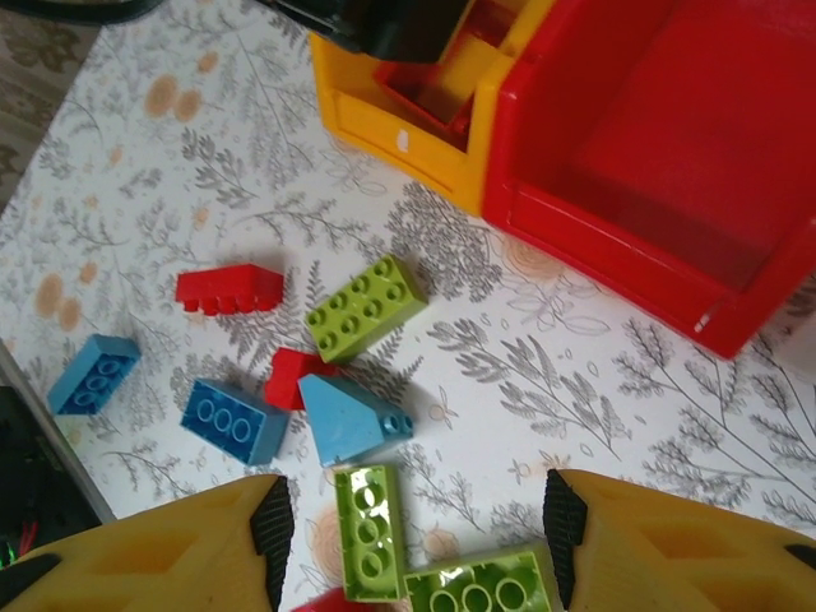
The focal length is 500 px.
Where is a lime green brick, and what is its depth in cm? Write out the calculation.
Location: (384, 296)
Opposite edges: (316, 343), (411, 276)
Span in the image = sqrt((411 - 316)**2 + (343 - 276)**2) = 116 px
Physical span ~ 6.4 cm
Depth = focal length * physical span / span in the image = 500 * 6.4 / 116 = 27.6 cm
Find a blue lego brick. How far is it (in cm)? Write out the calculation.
Location: (106, 360)
Opposite edges: (65, 413), (121, 338)
Span in the image = sqrt((121 - 65)**2 + (413 - 338)**2) = 94 px
Physical span ~ 6.8 cm
Depth = focal length * physical span / span in the image = 500 * 6.8 / 94 = 36.2 cm
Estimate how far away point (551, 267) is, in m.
0.249
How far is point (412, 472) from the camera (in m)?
0.260
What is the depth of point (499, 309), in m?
0.257
